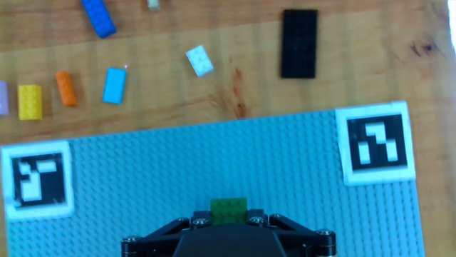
length of the blue brick at column 115, row 84 - 32 millimeters
the blue brick at column 115, row 84 width across - 18 millimeters
